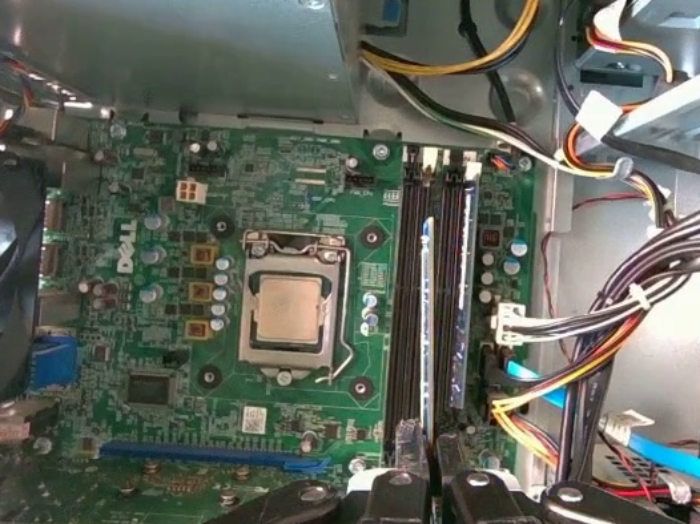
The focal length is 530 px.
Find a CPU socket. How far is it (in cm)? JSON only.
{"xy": [296, 273], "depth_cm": 26.0}
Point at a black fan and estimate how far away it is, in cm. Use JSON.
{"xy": [8, 182], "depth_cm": 19.6}
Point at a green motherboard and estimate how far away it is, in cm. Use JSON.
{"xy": [225, 249], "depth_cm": 26.2}
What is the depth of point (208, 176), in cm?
26.5
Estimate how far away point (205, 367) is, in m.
0.261
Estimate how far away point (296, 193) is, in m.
0.266
